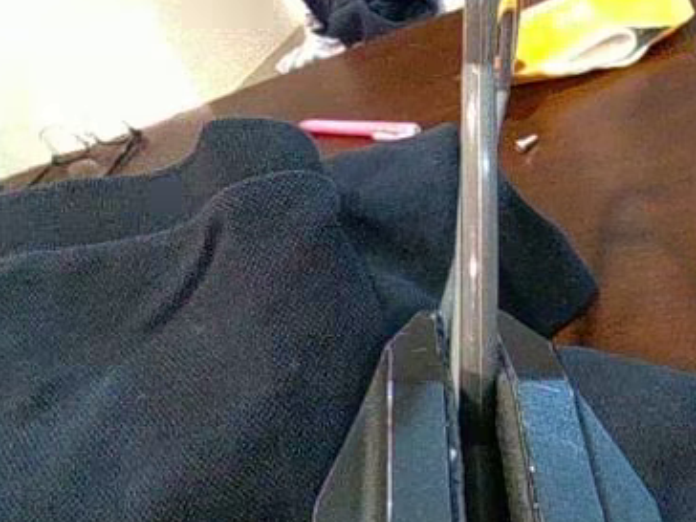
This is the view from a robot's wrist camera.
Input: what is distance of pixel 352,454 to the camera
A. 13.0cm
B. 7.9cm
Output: B. 7.9cm
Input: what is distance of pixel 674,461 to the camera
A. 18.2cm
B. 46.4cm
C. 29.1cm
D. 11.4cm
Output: A. 18.2cm
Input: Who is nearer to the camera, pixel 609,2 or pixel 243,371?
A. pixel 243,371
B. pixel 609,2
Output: A. pixel 243,371
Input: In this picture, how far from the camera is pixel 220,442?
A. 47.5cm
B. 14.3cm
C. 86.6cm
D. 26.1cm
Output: B. 14.3cm
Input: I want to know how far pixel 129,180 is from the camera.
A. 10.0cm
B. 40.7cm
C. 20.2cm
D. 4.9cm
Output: C. 20.2cm
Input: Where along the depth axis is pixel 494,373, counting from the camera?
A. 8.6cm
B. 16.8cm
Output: A. 8.6cm
